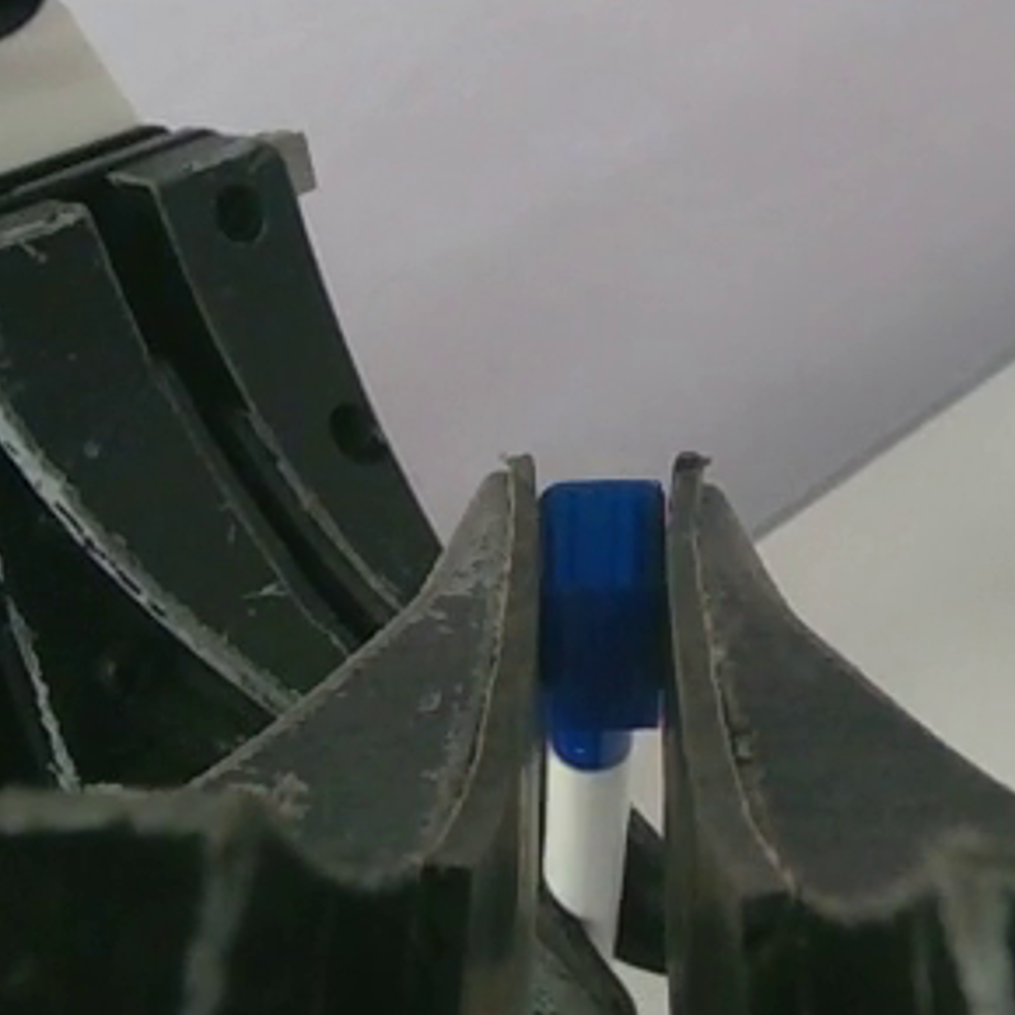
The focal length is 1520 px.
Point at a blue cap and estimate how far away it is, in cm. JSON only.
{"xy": [596, 512], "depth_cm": 13.0}
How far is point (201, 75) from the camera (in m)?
0.671
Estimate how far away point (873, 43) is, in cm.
81.9
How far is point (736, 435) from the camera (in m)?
0.873
